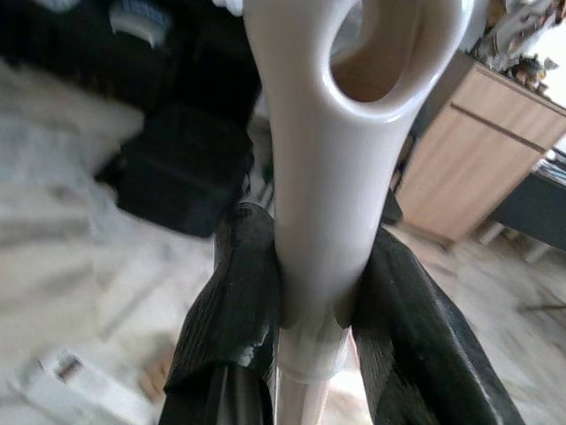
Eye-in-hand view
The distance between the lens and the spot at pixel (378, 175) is 6.1 cm.
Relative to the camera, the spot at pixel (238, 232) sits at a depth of 8.2 cm.
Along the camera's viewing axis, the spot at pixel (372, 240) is 7.2 cm out.
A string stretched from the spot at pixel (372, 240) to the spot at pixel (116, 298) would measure 98.3 cm.
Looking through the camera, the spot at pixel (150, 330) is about 90.0 cm away.
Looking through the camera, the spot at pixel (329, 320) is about 8.3 cm away.
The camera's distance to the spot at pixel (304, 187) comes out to 6.2 cm.
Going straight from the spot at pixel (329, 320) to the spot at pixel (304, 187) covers 3.7 cm.
